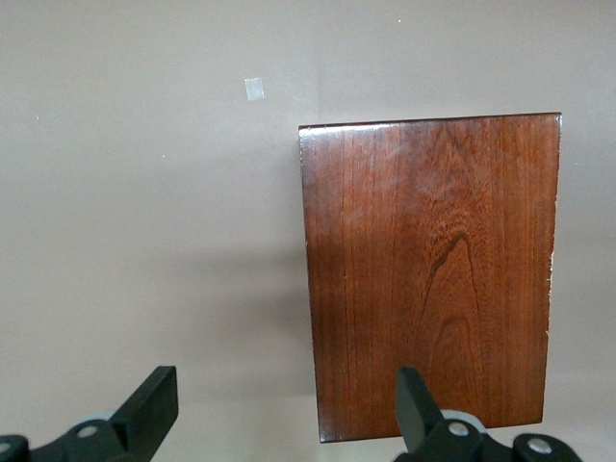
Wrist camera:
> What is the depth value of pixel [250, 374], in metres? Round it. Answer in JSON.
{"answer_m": 0.62}
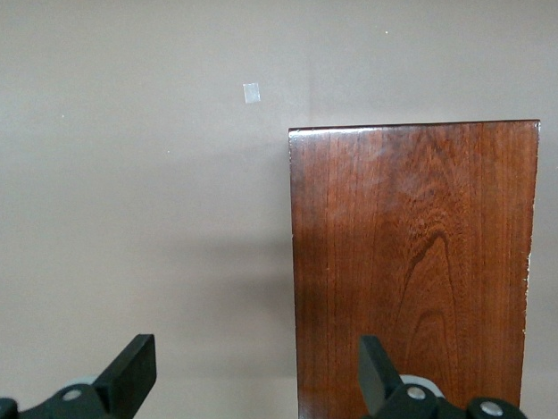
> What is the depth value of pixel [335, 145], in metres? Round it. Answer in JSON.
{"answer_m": 0.36}
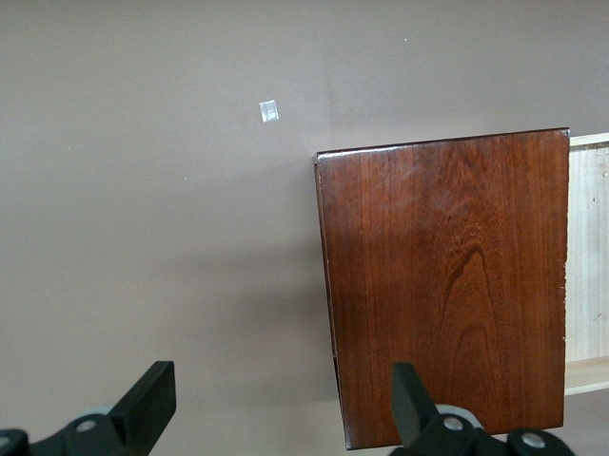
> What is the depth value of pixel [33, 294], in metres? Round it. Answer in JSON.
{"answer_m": 0.61}
